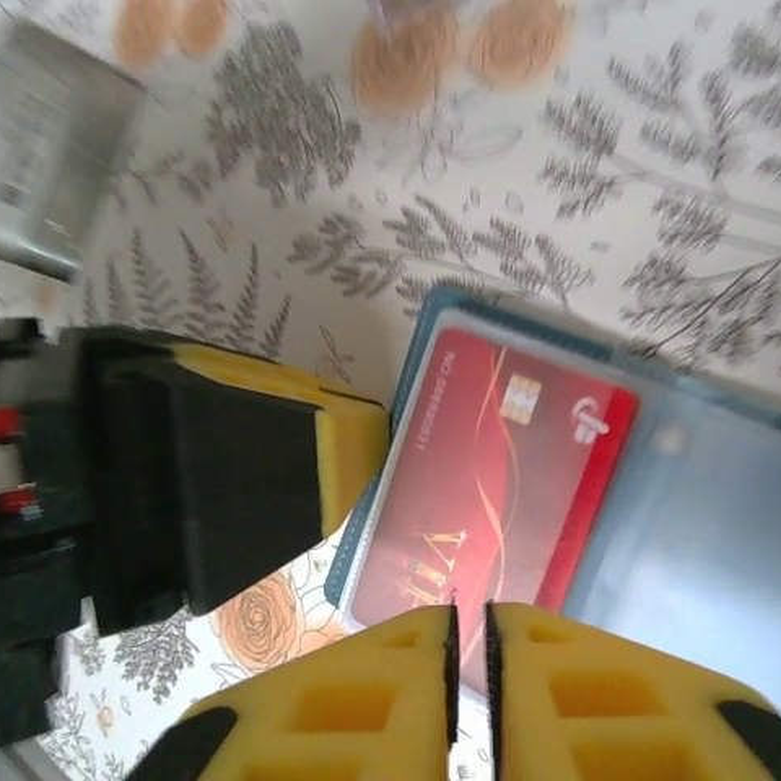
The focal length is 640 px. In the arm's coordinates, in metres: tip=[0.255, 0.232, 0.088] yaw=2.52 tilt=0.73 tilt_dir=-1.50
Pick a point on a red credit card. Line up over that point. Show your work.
Red credit card: at (513, 438)
Spot straight below the gripper: (620, 557)
Error right in the picture ≈ -0.022 m
Error up in the picture ≈ 0.030 m
Picture right, in the arm's axes = (cos(yaw), sin(yaw)) = (cos(2.52), sin(2.52)) = (-0.813, 0.582)
Picture up, in the arm's axes = (-sin(yaw), cos(yaw)) = (-0.582, -0.813)
Move = error right × picture right + error up × picture up = -0.022 × (-0.813, 0.582) + 0.030 × (-0.582, -0.813) = (0.000, -0.037) m
Target = tip + move = (0.255, 0.232) + (0.000, -0.037) = (0.255, 0.195) m
Length of the move = √(0.000² + (-0.037)²) = 0.037 m
Lined up already (within 0.02 m)? 0.037 ≥ 0.02, so no
